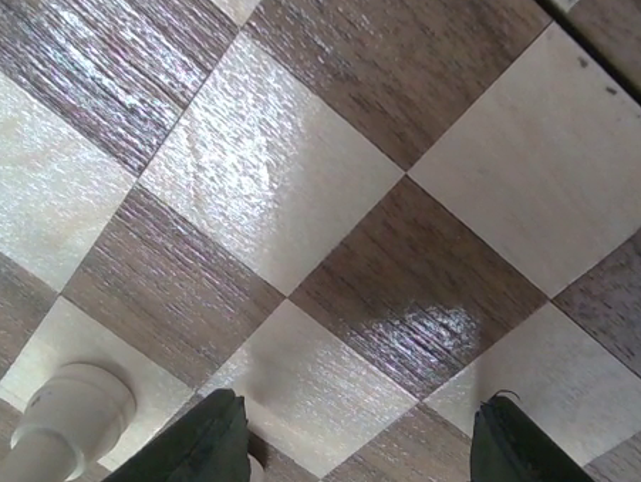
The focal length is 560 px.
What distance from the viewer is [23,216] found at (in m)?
0.098

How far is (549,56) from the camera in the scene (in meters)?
0.070

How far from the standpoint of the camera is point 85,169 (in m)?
0.092

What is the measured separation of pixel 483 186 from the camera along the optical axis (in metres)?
0.080

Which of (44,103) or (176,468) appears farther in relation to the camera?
(44,103)

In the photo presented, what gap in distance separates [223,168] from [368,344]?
3.8 centimetres

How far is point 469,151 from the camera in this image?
0.255 feet

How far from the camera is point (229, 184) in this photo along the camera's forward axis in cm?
8.8

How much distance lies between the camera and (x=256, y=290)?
9.6 cm

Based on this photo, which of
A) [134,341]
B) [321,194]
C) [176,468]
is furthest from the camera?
[134,341]

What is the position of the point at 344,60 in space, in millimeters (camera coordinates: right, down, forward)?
(3, -25, 76)

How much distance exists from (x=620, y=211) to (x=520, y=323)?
2.4cm

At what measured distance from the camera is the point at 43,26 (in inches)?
3.24

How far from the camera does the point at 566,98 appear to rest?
0.072 metres

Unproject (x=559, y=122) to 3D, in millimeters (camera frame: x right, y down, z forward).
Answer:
(33, -16, 73)

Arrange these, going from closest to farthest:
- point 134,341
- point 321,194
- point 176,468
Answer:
point 176,468 < point 321,194 < point 134,341

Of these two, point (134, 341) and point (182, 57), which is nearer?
point (182, 57)

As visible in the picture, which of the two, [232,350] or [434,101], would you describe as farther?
[232,350]

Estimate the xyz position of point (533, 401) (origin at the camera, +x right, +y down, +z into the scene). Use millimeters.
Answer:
(37, 28, 95)

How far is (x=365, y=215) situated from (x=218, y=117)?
2.6 cm

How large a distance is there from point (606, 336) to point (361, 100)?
0.054 m

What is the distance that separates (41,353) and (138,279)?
0.097 feet

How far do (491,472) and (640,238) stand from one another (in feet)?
0.134
